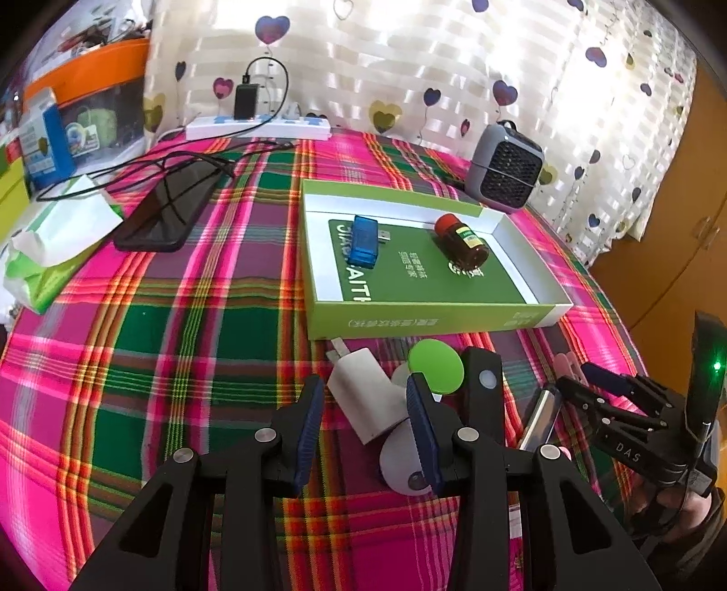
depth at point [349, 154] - 15.4 inches
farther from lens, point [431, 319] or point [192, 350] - Point [431, 319]
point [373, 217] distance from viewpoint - 10.6 inches
